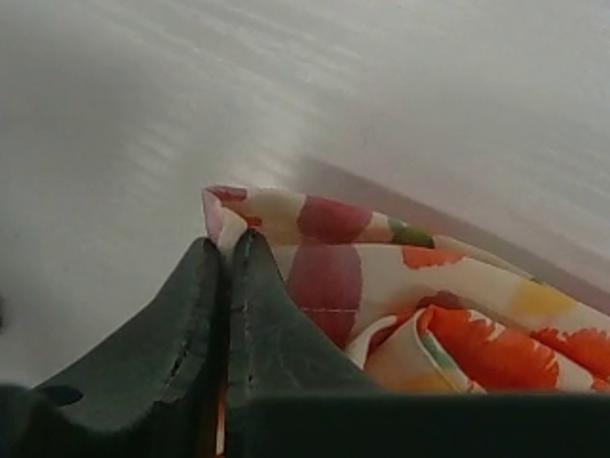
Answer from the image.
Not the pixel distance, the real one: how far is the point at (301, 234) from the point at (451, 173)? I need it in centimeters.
3.5 cm
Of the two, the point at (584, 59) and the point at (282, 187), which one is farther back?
The point at (282, 187)
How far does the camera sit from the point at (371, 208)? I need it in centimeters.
16.9 cm
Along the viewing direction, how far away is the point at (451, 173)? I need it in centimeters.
16.2 cm
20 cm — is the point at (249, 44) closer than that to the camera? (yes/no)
Yes
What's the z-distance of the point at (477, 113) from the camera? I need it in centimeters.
15.7 cm
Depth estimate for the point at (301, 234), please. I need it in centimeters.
15.9 cm
